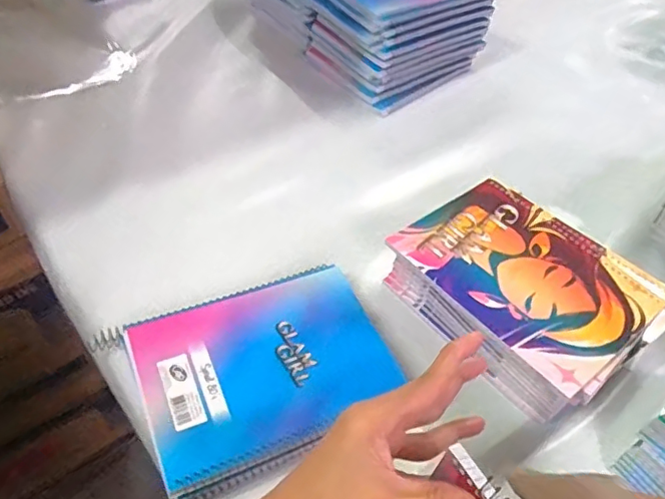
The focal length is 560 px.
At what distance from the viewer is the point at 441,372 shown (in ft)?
1.03

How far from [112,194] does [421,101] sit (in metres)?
0.43

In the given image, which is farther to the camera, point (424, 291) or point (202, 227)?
point (202, 227)

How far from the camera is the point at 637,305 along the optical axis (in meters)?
0.46

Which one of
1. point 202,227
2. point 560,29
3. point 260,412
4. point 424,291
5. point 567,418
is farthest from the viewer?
point 560,29

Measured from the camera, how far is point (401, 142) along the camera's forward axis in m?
0.72

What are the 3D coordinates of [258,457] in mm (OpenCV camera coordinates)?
(-54, 154, 410)

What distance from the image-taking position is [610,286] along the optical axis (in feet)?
1.56

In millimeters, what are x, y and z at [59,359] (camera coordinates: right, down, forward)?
(-414, 167, 853)

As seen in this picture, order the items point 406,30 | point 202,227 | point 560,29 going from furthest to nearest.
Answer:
point 560,29 → point 406,30 → point 202,227

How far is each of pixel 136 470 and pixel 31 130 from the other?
0.81m

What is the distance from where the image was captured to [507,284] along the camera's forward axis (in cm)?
47.3

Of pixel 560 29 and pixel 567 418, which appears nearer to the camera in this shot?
pixel 567 418

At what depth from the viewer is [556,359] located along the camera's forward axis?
42.3 centimetres

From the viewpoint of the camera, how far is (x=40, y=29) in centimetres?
83.9

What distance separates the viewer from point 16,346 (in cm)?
78.1

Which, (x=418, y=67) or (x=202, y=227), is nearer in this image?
(x=202, y=227)

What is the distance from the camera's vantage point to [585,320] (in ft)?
1.48

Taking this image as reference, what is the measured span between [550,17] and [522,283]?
2.481 feet

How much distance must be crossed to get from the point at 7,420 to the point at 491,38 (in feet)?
3.27

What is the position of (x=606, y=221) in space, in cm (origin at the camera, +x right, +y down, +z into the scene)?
(32.5, -3.3, 65.6)

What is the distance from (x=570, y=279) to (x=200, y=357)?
322mm

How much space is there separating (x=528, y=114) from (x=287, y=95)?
0.34 m
